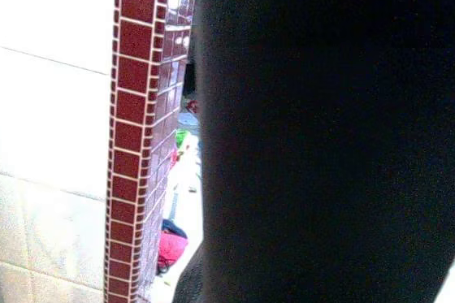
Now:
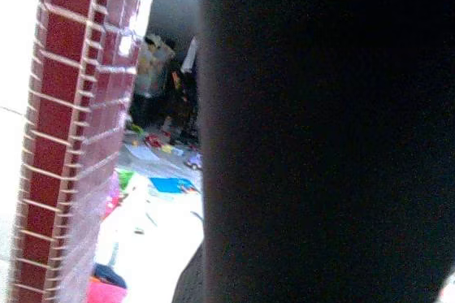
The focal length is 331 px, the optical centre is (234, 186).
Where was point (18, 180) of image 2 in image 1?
[106, 133]
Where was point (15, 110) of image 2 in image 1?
[101, 72]
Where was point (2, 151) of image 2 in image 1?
[92, 109]
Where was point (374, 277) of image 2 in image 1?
on the gripper
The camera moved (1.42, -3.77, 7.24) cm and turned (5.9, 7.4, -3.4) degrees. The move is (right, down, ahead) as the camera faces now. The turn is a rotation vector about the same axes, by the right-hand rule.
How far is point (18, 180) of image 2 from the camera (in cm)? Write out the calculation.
Match in image 1: (106, 133)
Lens distortion: small
Without the rotation = (106, 133) rotated by (-5.9, -7.4, 3.4) degrees = (59, 156)
Disparity in x = 59 - 18 = 41 px
Pixels from centre = 59 - 234 = -175 px
Depth = (focal length * move right - pixels from centre * move ahead) / disparity = (331 * 1.42 - (-175) * 7.24) / 41 = (470.02 - (-1267)) / 41 = 1737.02 / 41 = 42.4 cm
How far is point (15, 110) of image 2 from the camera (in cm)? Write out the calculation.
Match in image 1: (101, 72)
Lens distortion: small
Without the rotation = (101, 72) rotated by (-5.9, -7.4, 3.4) degrees = (60, 94)
Disparity in x = 60 - 15 = 45 px
Pixels from centre = 60 - 234 = -174 px
Depth = (focal length * move right - pixels from centre * move ahead) / disparity = (331 * 1.42 - (-174) * 7.24) / 45 = (470.02 - (-1259.76)) / 45 = 1729.78 / 45 = 38.4 cm
